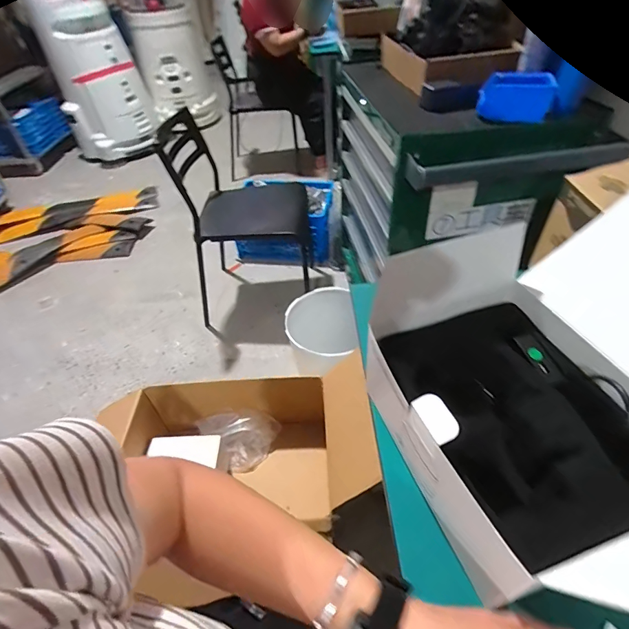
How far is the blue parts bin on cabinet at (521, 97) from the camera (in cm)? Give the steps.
Endpoints: (478, 96), (555, 97)
Physical span ≈ 16.5 cm
Apparent span = √((555 - 478)² + (97 - 96)²) = 77 px
Focal length ≈ 390 px
Distance from the camera = focal length × physical span / apparent span = 390 × 16.5 / 77 = 83.6 cm
